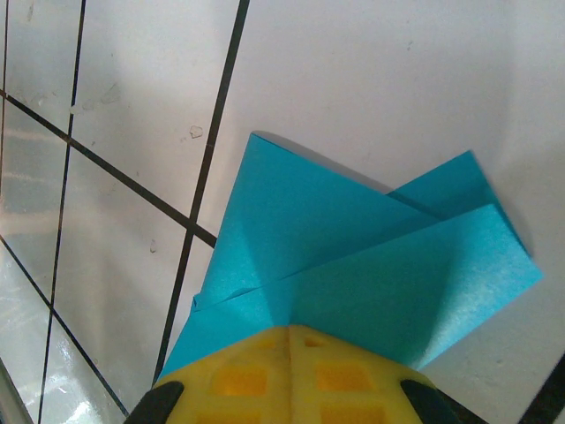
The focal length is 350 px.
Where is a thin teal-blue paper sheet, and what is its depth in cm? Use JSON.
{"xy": [397, 273], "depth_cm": 7.1}
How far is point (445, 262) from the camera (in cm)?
6.6
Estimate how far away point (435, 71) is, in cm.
6.9
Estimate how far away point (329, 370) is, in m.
0.07
